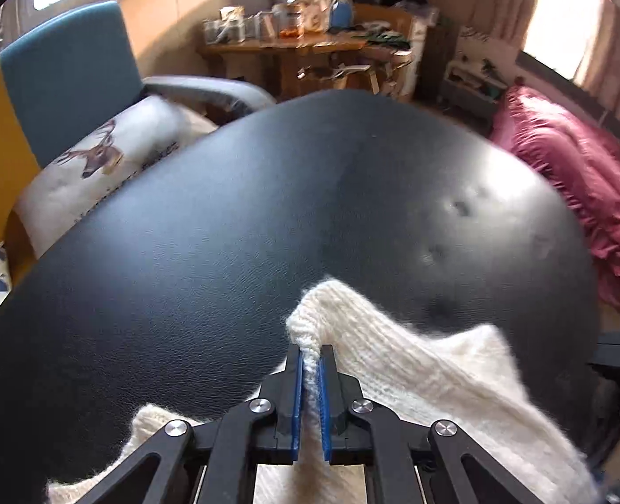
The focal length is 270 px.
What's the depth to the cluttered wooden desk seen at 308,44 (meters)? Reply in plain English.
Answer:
The depth is 0.715 meters.
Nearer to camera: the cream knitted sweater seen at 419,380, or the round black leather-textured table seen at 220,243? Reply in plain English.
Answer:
The cream knitted sweater is the nearer one.
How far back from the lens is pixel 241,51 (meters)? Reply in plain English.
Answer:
The camera is 0.743 meters from pixel 241,51.
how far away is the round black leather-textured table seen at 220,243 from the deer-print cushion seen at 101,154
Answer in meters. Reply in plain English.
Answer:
It comes to 0.462 meters.
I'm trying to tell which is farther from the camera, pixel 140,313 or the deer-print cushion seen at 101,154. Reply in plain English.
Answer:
Looks like the deer-print cushion seen at 101,154.
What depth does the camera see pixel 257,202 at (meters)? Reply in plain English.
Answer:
Approximately 0.233 meters.
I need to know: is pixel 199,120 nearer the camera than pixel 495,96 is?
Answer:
yep
